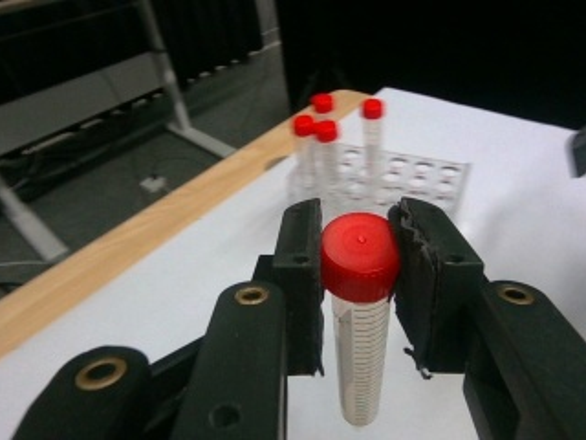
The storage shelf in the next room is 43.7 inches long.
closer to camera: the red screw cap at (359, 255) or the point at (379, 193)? The red screw cap at (359, 255), by the look of it.
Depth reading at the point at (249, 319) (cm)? It's roughly 6.4 cm from the lens.
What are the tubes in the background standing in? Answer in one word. Rack
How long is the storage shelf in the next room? 43.7 inches
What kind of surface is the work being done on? It is a table with a white covering and a bare wooden edge.
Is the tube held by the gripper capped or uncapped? The tube in the gripper is capped.
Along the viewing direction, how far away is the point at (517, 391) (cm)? 5.2 cm, roughly.
